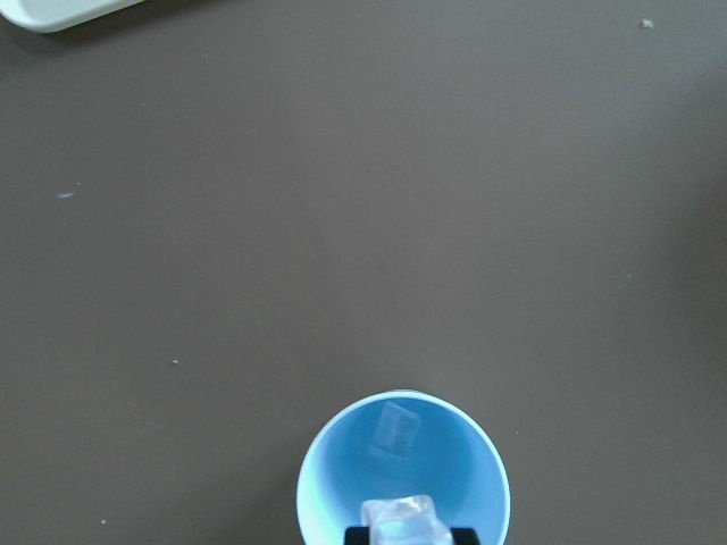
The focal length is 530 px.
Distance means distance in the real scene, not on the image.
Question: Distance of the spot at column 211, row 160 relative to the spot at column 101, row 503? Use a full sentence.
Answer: A straight line from the spot at column 101, row 503 to the spot at column 211, row 160 would be 197 millimeters long.

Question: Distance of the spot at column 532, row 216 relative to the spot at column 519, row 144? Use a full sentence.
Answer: A straight line from the spot at column 519, row 144 to the spot at column 532, row 216 would be 39 millimeters long.

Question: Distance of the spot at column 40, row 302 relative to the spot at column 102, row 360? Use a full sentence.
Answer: A straight line from the spot at column 102, row 360 to the spot at column 40, row 302 would be 51 millimeters long.

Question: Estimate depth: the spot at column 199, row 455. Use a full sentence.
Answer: The spot at column 199, row 455 lies at roughly 281 millimeters from the camera.

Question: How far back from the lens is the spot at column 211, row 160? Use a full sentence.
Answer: The z-distance from the camera to the spot at column 211, row 160 is 294 millimeters.

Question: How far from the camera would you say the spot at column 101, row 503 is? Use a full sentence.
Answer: Measured from the camera, the spot at column 101, row 503 is 284 millimeters away.

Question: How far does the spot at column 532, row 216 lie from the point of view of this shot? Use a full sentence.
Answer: The spot at column 532, row 216 appears at a camera distance of 275 millimeters.

